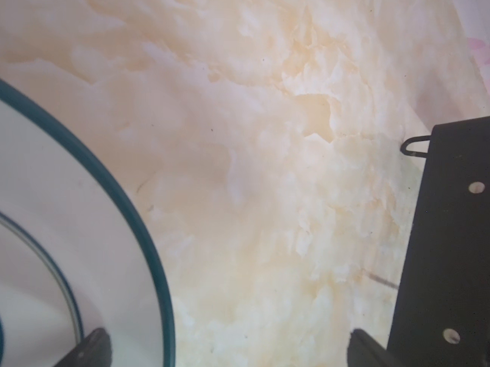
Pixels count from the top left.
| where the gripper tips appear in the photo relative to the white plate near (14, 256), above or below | below |
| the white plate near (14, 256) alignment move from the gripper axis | left: 8 cm; up: 3 cm |
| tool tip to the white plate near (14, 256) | 8 cm |
